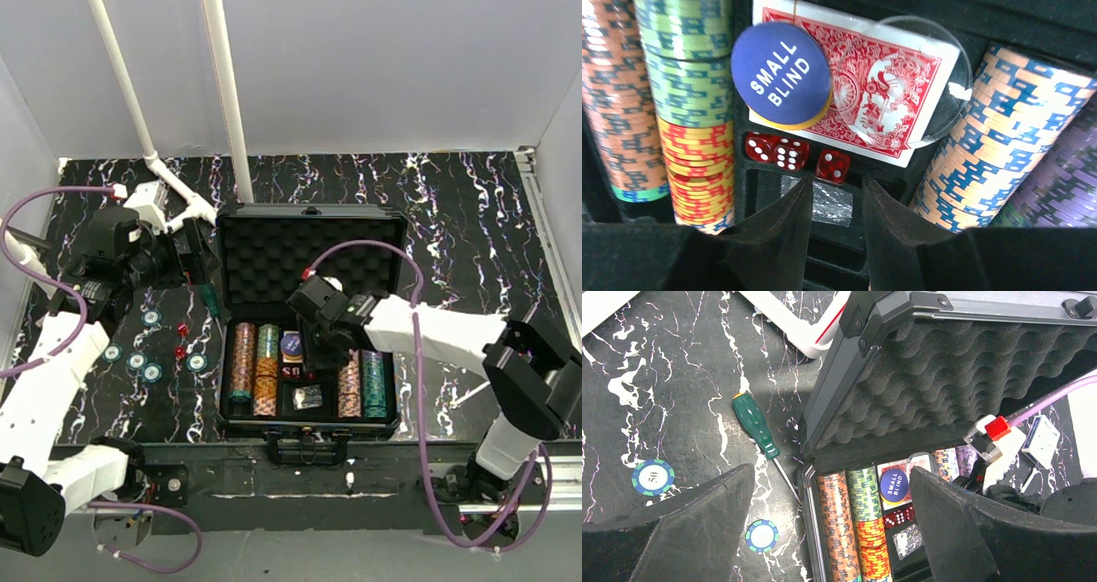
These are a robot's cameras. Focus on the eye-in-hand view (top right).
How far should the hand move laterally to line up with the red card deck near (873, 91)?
right 1.7cm
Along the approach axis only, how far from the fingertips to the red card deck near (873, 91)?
1.4cm
